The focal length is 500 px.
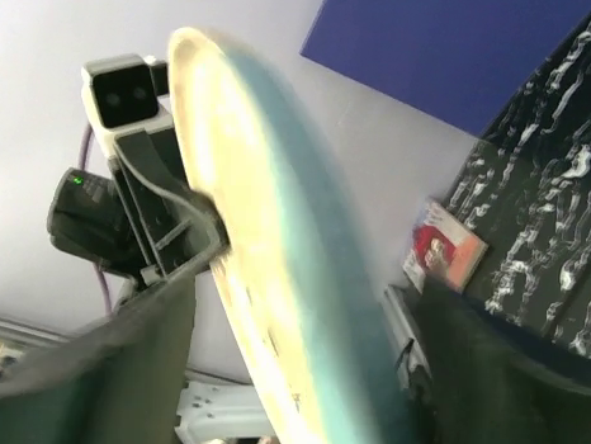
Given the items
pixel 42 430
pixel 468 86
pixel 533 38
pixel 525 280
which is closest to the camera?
pixel 42 430

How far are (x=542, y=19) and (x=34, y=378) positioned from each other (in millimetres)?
746

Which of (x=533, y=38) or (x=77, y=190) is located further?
(x=533, y=38)

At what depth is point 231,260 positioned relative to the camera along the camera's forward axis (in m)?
0.262

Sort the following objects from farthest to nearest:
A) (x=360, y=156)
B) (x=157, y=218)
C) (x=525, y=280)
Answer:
1. (x=360, y=156)
2. (x=525, y=280)
3. (x=157, y=218)

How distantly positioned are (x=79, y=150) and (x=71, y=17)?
0.190 metres

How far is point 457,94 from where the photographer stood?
0.728 meters

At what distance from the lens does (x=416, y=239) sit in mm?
846

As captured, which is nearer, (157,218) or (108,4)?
(157,218)

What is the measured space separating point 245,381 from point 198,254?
0.725m

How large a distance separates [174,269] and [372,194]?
572 millimetres

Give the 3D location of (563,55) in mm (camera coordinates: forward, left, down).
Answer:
(649, -362, -225)

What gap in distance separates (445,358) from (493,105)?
713 mm

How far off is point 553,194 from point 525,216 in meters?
0.046

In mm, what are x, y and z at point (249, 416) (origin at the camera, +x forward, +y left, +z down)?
(588, 54, 228)

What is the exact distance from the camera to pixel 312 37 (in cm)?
67.4

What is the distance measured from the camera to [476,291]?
662 mm

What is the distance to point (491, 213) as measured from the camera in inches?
26.99

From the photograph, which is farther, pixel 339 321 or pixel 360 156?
pixel 360 156

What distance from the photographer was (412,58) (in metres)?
0.692

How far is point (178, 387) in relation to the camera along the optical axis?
0.119 m

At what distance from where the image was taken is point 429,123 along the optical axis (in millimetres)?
789

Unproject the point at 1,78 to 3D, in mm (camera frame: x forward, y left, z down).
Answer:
(707, 416, -204)
